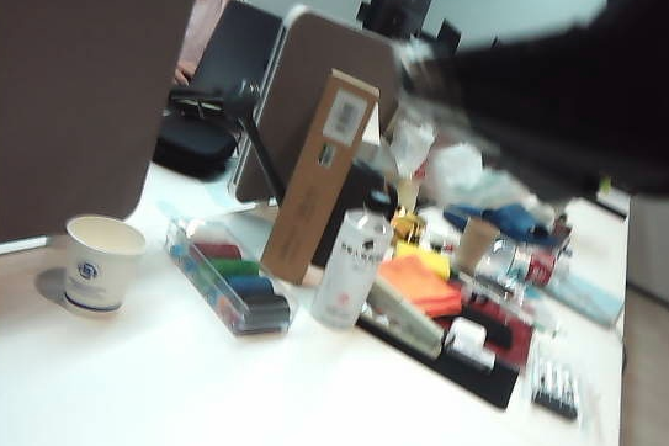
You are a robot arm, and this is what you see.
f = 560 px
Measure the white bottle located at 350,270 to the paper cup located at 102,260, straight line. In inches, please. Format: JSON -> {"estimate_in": 11.0}
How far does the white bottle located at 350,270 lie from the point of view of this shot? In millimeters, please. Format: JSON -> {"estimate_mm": 704}
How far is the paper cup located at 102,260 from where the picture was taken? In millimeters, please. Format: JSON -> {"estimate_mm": 537}
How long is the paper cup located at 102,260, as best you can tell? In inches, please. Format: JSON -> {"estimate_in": 3.8}
